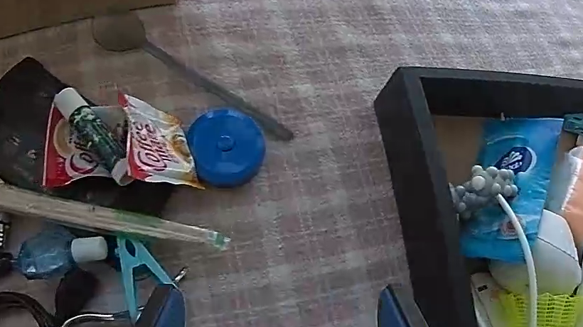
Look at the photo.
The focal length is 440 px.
[request] Hit the teal clothespin from its left side, as seen in the image: would it move toward the picture's middle?
[reply] Yes
[request] If a tape measure were stretched from the blue round lid to the teal clothespin, which way would it unroll in the image, left or right?
[reply] Left
[request] Pushing a blind up over this picture from the bottom, which disappears first: the blue round lid or the teal clothespin?
[reply] The teal clothespin
[request] Which of the teal clothespin or the blue round lid has the larger y coordinate if y increases downward in the image?
[reply] The teal clothespin
